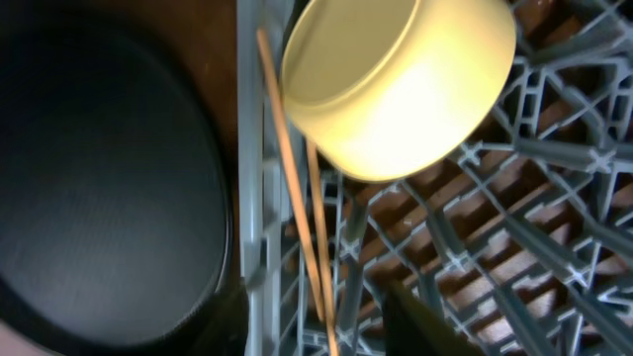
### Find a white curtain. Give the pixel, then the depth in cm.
Not in view

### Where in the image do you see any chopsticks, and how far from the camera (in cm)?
(296, 198), 20.7 centimeters

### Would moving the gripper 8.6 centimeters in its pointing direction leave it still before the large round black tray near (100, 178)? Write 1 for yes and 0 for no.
1

